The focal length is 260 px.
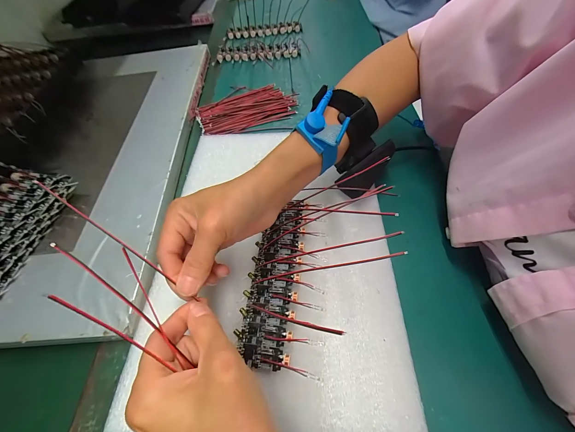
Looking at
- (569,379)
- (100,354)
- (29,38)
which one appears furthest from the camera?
(29,38)

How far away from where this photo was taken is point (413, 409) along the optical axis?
17.2 cm

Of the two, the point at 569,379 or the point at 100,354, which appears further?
the point at 100,354

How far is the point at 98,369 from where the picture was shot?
213mm

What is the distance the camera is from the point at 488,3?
0.617 feet

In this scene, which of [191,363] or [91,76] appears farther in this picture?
[91,76]

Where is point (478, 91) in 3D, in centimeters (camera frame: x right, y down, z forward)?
(15.5, -10.2, 21.0)

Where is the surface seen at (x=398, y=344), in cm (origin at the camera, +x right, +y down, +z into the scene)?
(8.3, 9.6, 19.3)

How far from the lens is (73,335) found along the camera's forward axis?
0.208 m

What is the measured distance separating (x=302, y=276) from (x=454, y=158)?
0.557ft

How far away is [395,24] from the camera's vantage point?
88.6 centimetres

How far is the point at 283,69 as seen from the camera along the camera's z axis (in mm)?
461

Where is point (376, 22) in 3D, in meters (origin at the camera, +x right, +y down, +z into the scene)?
(0.304, -0.662, 0.882)

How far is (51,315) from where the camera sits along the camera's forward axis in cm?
22.0

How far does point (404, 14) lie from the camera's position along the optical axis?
34.20 inches

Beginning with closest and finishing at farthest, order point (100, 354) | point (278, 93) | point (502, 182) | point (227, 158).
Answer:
point (502, 182) < point (100, 354) < point (227, 158) < point (278, 93)

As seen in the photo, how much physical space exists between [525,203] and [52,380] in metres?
0.416

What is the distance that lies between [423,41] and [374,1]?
3.712ft

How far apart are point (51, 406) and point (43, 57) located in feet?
1.752

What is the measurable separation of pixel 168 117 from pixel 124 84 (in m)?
0.188

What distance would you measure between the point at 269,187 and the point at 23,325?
241 mm

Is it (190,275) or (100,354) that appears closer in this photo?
(190,275)

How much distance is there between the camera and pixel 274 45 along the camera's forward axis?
1.655ft
